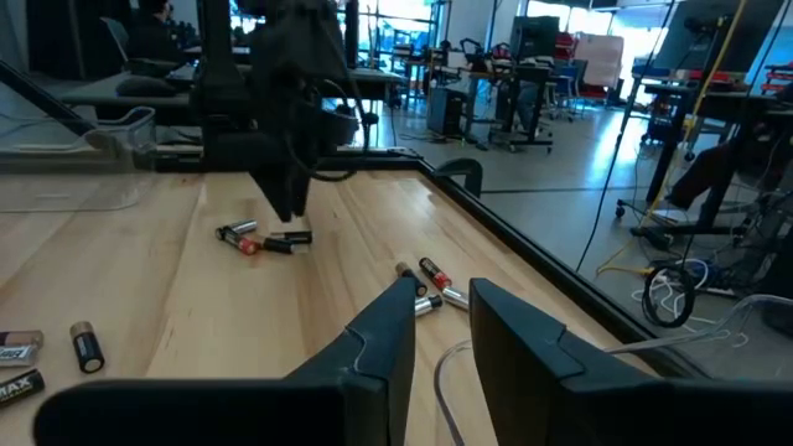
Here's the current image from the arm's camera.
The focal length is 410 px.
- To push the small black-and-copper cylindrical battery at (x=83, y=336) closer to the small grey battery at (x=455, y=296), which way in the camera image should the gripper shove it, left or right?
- Right.
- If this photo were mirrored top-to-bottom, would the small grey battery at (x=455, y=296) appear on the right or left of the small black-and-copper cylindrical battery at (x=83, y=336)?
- Right.
